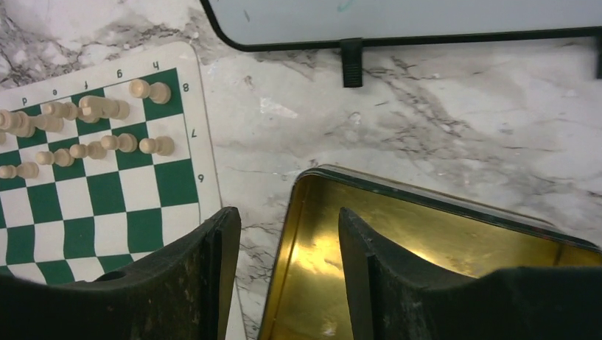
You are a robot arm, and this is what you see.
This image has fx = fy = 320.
Input: Which sits closer to the camera, pixel [164, 166] or pixel [169, 270], in this frame?
Output: Pixel [169, 270].
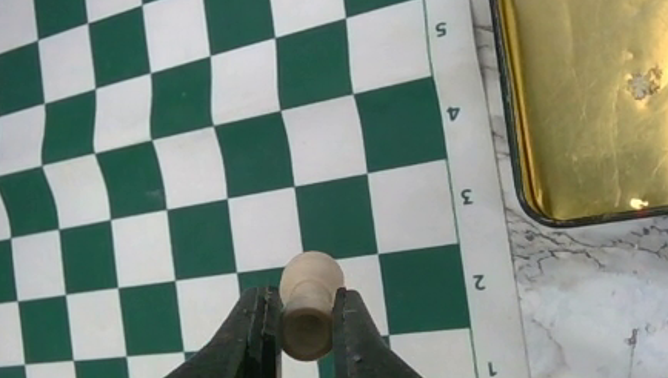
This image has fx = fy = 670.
Input: Which sits closer to the camera, pixel [276, 123] or pixel [513, 277], in this frame?
Output: Pixel [513, 277].
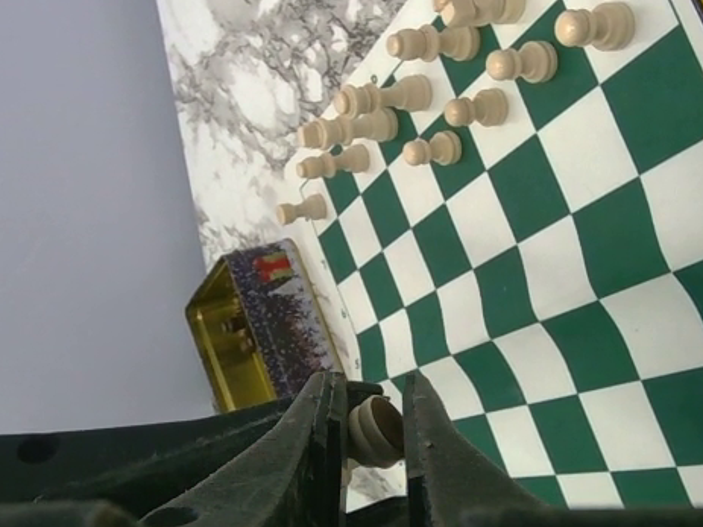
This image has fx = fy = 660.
Input: Which sits closer to the camera, pixel [570, 463] or pixel [397, 306], in this frame?
Output: Pixel [570, 463].
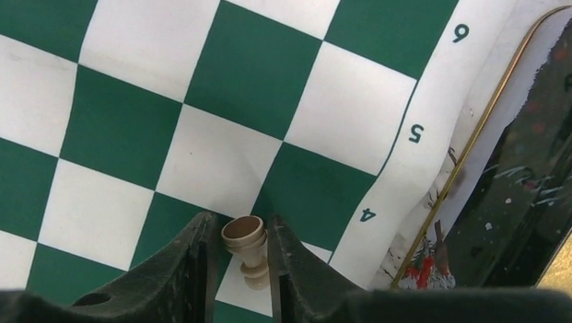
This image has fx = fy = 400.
Input: Which sits closer to the camera, pixel [133, 276] or pixel [497, 86], in this frame?
Output: Pixel [133, 276].
